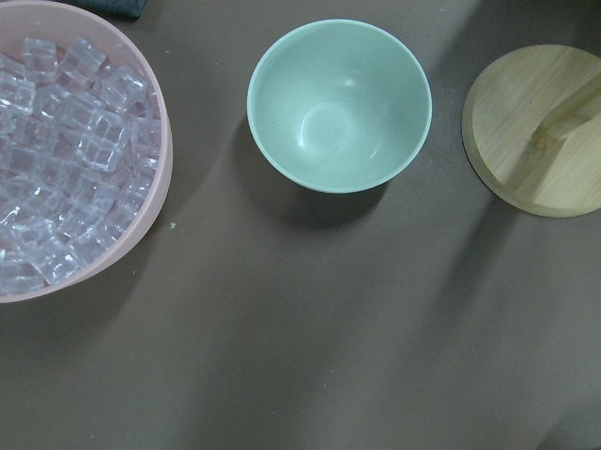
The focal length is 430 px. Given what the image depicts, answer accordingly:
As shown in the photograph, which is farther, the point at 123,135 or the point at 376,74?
the point at 376,74

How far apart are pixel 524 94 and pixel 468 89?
0.04m

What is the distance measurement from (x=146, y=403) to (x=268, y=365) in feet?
0.32

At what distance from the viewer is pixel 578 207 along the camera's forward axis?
0.35 metres

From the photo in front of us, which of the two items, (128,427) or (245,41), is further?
(245,41)

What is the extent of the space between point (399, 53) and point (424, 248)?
15.4cm

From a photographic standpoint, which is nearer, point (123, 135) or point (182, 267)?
point (123, 135)

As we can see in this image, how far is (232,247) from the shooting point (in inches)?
13.98

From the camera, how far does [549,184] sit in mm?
352

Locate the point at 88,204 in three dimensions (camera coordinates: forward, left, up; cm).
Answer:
(31.0, 15.2, 1.3)

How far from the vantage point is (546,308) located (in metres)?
0.34

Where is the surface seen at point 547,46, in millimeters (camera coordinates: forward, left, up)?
(373, -212, 153)

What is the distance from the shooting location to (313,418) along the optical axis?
33.1 centimetres

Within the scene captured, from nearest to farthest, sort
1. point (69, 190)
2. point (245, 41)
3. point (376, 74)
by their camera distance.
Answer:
point (69, 190)
point (376, 74)
point (245, 41)

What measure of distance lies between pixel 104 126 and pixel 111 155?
22 millimetres

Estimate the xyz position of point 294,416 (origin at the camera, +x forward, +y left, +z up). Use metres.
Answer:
(0.332, 0.006, -0.148)

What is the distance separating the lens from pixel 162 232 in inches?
14.08

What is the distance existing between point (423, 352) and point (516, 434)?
0.09 m

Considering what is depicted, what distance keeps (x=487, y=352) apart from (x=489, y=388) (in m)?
0.03

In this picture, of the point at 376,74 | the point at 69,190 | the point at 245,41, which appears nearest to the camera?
the point at 69,190

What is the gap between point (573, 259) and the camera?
0.35m

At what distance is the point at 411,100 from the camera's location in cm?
33.0

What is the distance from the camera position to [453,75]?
0.38 metres
